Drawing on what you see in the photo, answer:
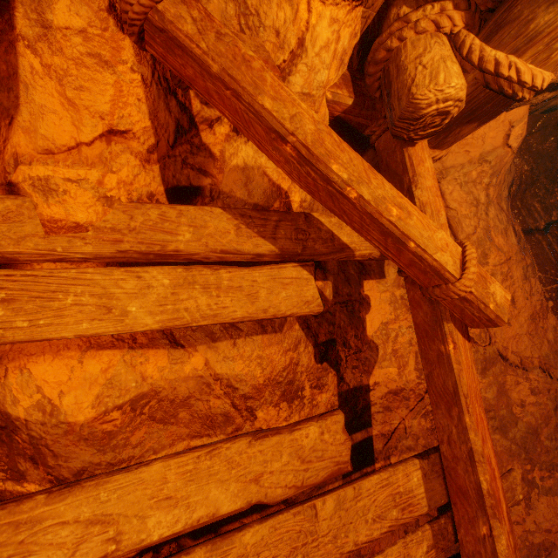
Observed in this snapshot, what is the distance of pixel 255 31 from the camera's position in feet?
3.99

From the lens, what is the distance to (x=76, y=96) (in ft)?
3.01

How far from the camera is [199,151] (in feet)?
4.57

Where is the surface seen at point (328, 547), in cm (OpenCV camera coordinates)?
(20, 109, 113)

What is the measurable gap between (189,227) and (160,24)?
26.1 inches

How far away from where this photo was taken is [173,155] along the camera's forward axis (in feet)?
4.27

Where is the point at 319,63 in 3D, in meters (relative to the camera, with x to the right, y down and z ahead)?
(0.18, -0.95, 1.22)

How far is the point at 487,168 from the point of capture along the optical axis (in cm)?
233

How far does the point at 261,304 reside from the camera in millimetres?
1240

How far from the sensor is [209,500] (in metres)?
0.99

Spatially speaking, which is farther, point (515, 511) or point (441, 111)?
point (515, 511)

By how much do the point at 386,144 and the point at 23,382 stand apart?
2.01 m

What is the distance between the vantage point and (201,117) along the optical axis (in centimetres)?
134

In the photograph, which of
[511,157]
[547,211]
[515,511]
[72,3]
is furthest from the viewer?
[547,211]

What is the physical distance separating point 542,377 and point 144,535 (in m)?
3.12

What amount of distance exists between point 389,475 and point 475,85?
1809mm

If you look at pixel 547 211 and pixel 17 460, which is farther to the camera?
pixel 547 211

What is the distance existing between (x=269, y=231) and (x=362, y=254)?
1.83 ft

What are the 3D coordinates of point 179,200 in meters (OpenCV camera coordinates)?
(-0.50, -0.39, 1.39)

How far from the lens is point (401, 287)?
2.13 meters

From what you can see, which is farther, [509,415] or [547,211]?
[547,211]

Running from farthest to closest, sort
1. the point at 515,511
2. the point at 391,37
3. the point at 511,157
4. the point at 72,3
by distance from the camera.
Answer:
the point at 511,157, the point at 515,511, the point at 391,37, the point at 72,3

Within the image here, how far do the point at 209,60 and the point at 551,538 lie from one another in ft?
12.0
